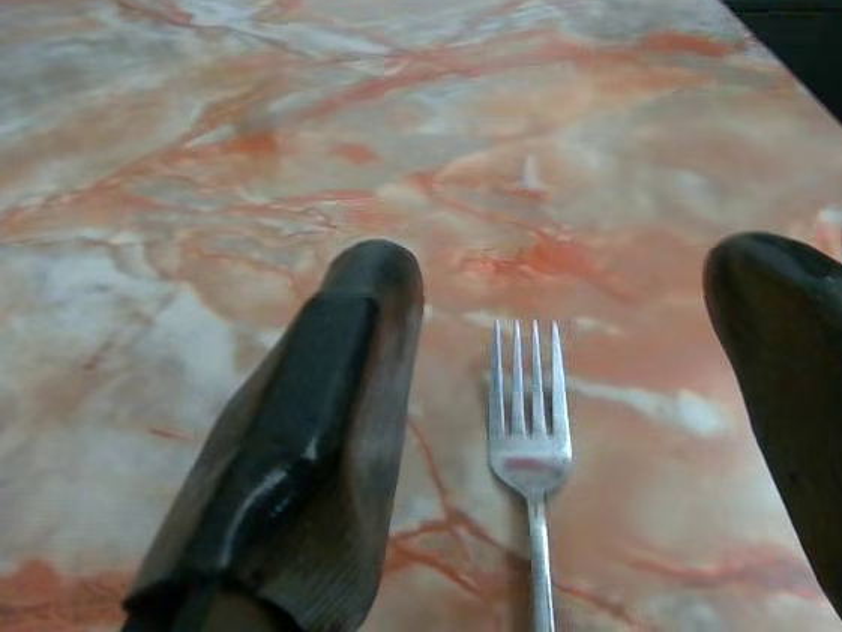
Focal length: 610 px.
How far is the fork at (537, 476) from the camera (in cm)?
15.7
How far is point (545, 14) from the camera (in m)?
0.451
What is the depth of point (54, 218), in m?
0.253
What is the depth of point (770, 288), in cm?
8.2
